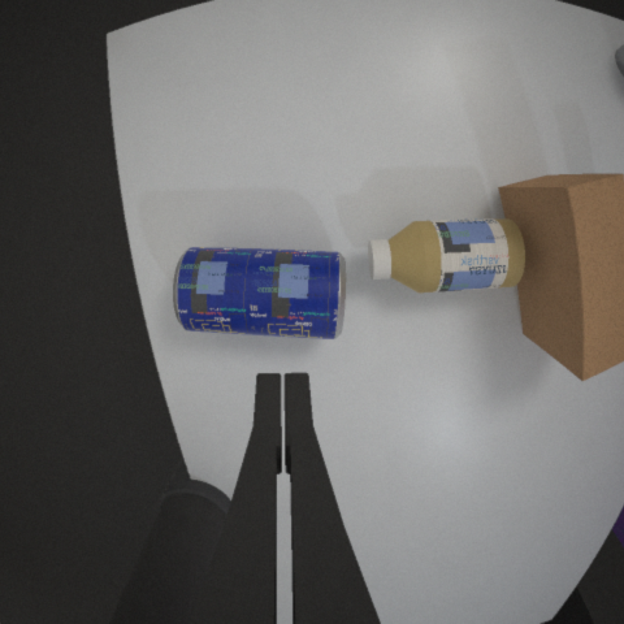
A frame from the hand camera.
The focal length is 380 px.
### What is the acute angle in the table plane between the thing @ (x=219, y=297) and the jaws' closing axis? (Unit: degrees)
about 2 deg

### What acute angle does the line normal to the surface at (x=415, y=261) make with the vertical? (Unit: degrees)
about 32 deg

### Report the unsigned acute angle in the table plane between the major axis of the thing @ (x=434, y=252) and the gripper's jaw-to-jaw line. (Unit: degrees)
about 5 deg

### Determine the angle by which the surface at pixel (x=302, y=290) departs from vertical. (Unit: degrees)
about 72 deg

